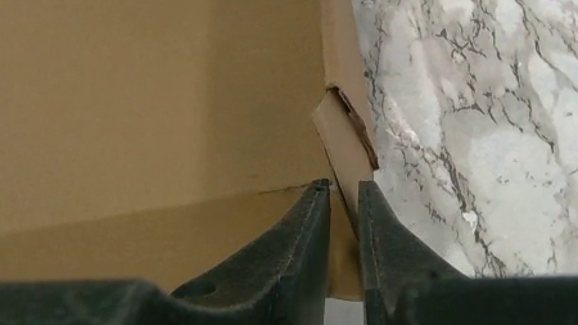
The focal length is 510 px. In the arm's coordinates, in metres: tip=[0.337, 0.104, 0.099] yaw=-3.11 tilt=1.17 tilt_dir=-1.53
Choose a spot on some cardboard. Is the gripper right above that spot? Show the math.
Cardboard: at (145, 57)
Where the gripper would land: (342, 194)
Error right in the image ≈ -0.103 m
Error up in the image ≈ 0.083 m
Image right, in the arm's axes = (cos(yaw), sin(yaw)) = (cos(-3.11), sin(-3.11)) = (-1.000, -0.032)
Image up, in the arm's axes = (-sin(yaw), cos(yaw)) = (0.032, -1.000)
Move = error right × image right + error up × image up = -0.103 × (-1.000, -0.032) + 0.083 × (0.032, -1.000) = (0.106, -0.080) m
Target = tip + move = (0.337, 0.104) + (0.106, -0.080) = (0.443, 0.024) m
Length of the move = √(0.106² + (-0.080)²) = 0.133 m
Lined up (within 0.02 m)? 0.133 ≥ 0.02, so no
